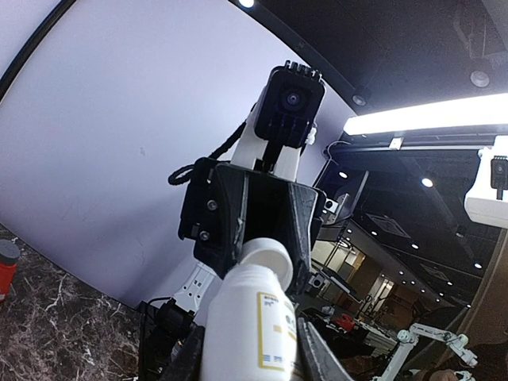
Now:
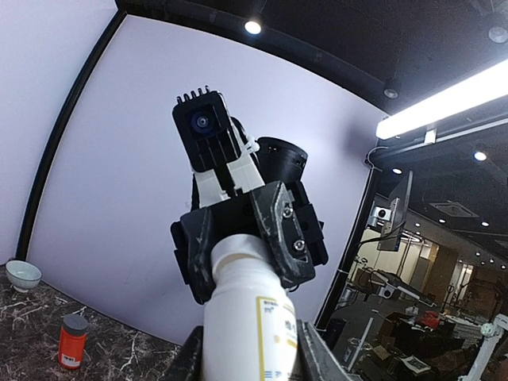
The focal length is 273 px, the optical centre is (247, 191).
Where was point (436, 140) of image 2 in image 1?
[401, 147]
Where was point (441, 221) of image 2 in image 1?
[373, 233]
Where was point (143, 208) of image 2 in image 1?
[97, 144]
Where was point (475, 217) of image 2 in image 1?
[407, 237]
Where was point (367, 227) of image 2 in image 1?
hidden
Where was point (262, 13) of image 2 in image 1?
out of view
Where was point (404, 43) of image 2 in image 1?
[386, 59]
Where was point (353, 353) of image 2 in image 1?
hidden
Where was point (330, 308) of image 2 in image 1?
hidden
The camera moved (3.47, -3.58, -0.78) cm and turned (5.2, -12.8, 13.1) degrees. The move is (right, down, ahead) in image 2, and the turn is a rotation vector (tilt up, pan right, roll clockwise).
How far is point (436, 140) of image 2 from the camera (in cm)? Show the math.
In image 1: (401, 147)
Lens distortion: too large to triangulate
Depth ≈ 50.4 cm
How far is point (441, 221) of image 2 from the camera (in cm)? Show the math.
In image 1: (373, 233)
Lens distortion: too large to triangulate
Depth ≈ 466.3 cm
